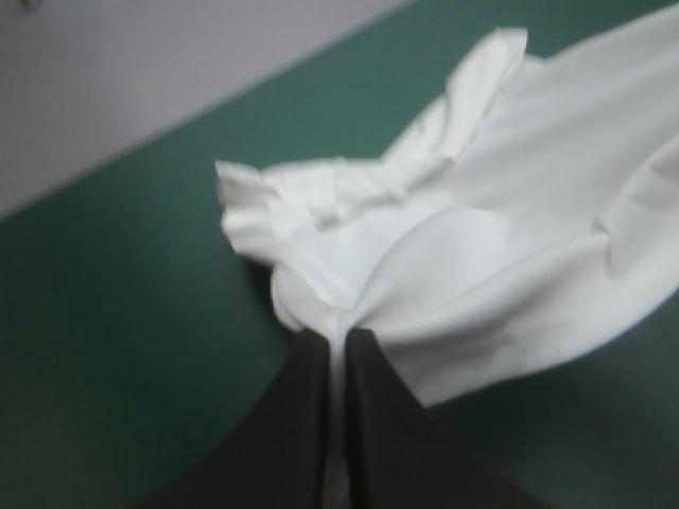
Work out how far the spot at pixel column 315, row 360 is from the camera's viewpoint. No need to be exact. about 4 in
Estimate the camera's range to the spot at pixel column 366, row 446. No need to be exact. about 3 in
Depth to the spot at pixel column 452, row 457, please. No need to be exact. about 3 in
